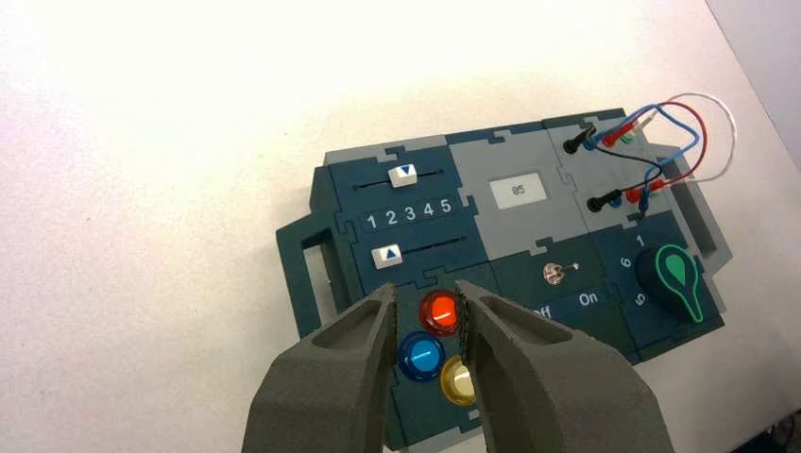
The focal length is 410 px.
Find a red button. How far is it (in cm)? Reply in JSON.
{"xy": [439, 310], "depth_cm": 28.9}
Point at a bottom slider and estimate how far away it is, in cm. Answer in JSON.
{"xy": [387, 255], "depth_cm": 29.3}
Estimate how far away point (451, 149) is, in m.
0.340
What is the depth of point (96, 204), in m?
0.338
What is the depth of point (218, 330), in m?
0.331
